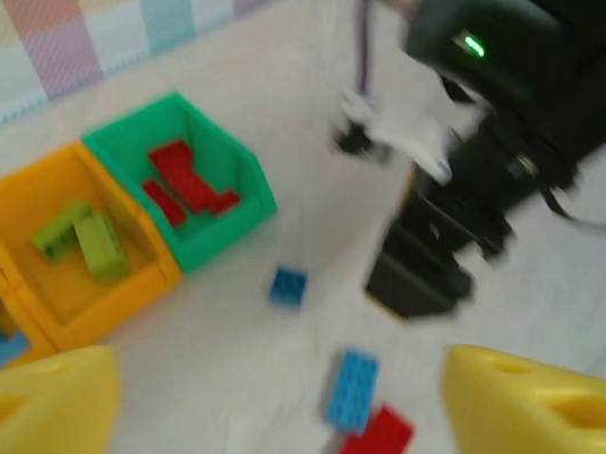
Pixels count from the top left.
Operator: With image rows numbered from the top starting at zero, is the row number of the small blue lego located at <289, 283> larger than that of the blue brick located at <349, 408>?
Robot: no
Operator: Were the orange container located at <17, 213> exchanged with an item placed at the very middle of the picture, in which direction, left or right, would the orange container located at <17, 213> be carried?
Robot: right
Operator: To make the centring error on the orange container located at <17, 213> worse, should the camera be rotated right or left?
Robot: right
